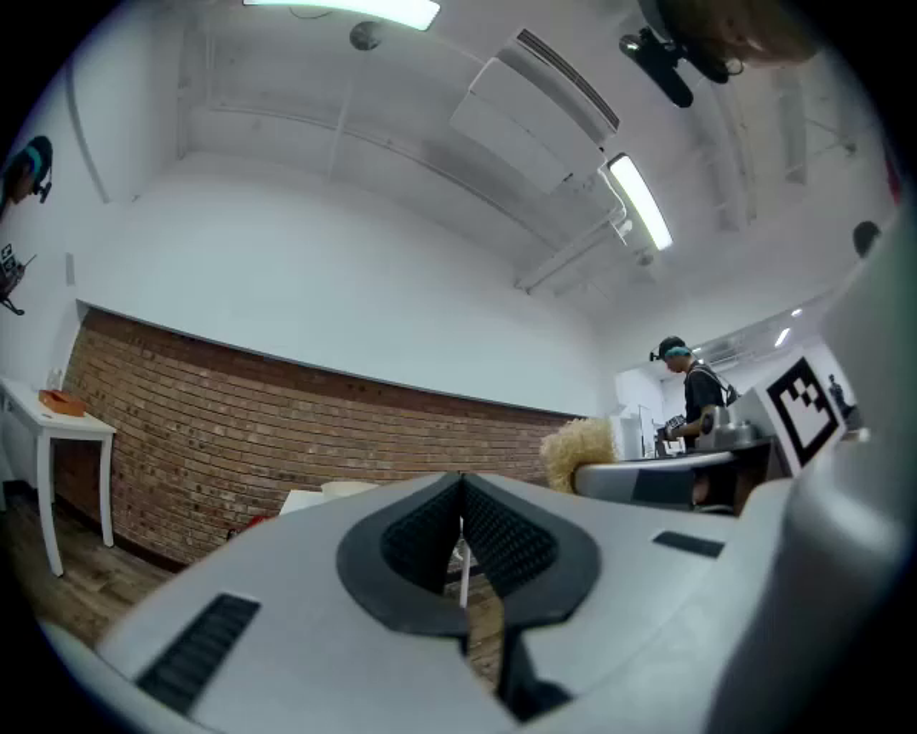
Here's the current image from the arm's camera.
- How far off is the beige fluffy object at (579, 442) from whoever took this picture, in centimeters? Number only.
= 13.4
